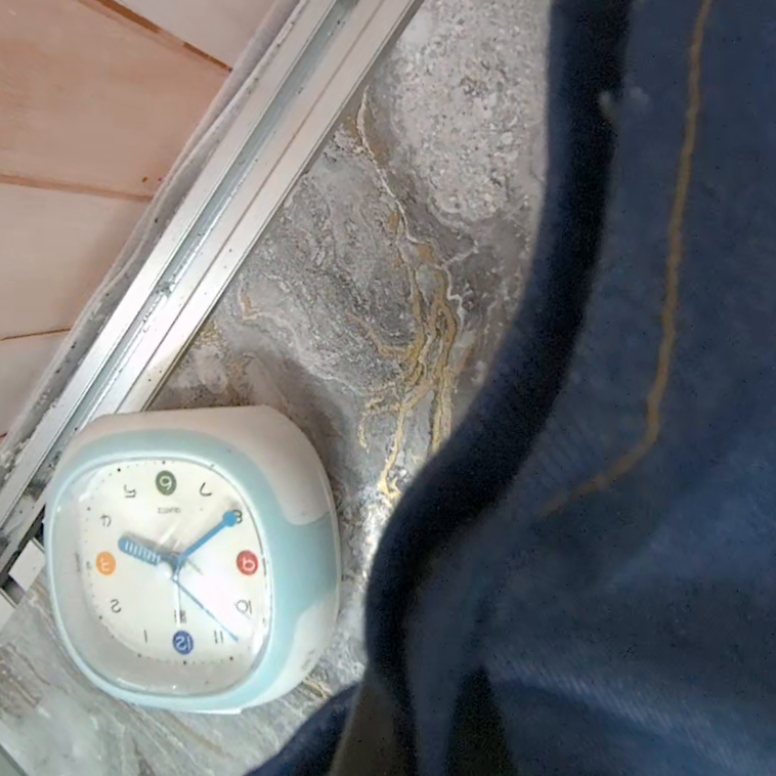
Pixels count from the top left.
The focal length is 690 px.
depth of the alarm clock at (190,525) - 0.231m.
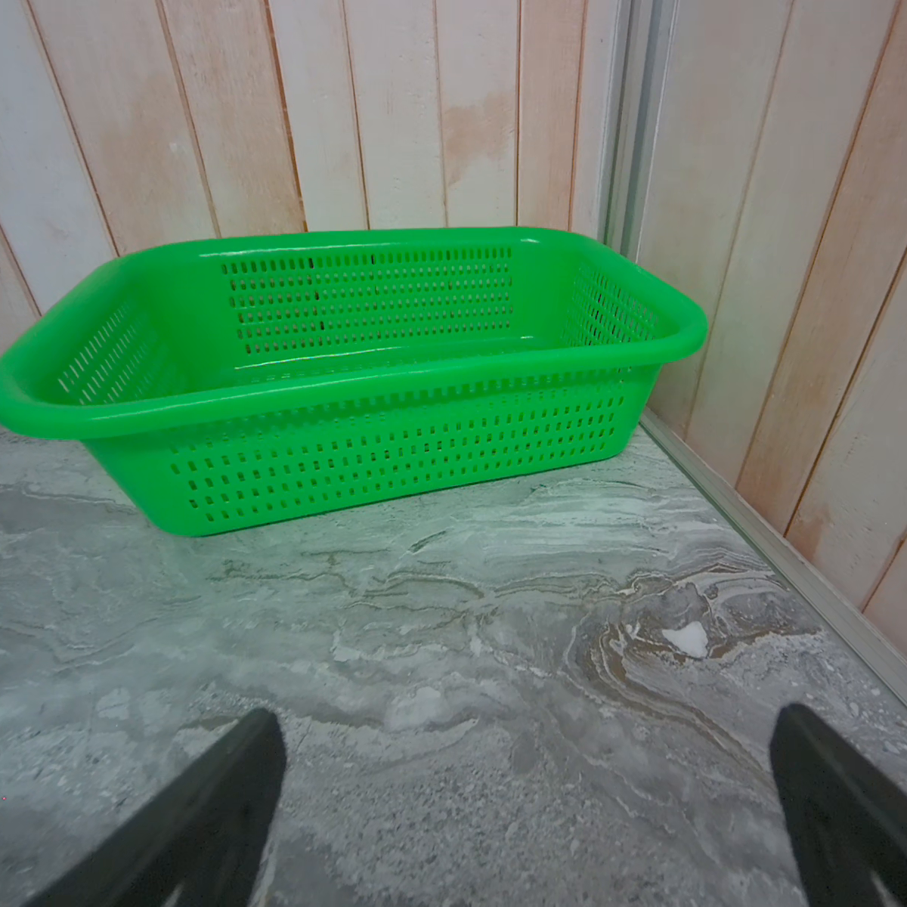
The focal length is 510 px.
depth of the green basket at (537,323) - 0.491m.
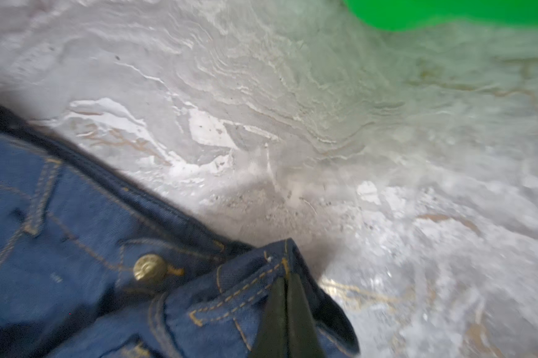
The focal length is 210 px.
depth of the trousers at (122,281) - 0.142m.
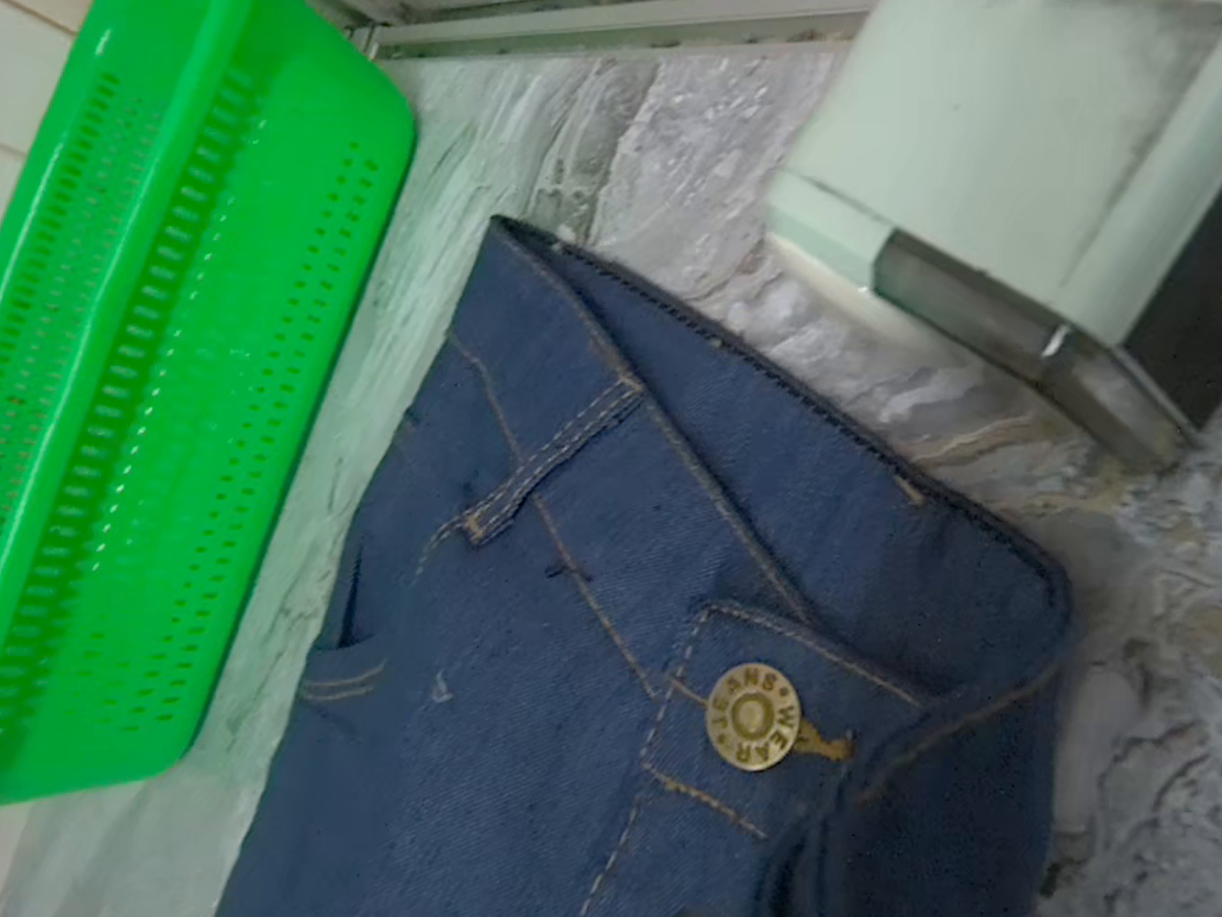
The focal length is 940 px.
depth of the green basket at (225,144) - 0.343m.
